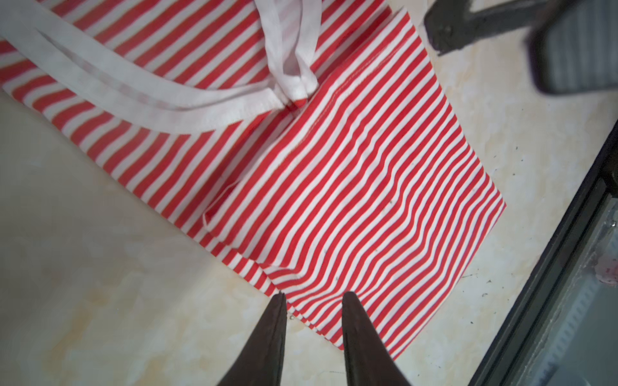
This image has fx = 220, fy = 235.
Estimate the sideways and vertical offset of the striped cloth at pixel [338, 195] from the gripper's line of sight.
2.0 centimeters right, then 1.4 centimeters up

if the hand moves 10 centimeters straight ahead, does it still fall short of the striped cloth
Return a boolean.
False

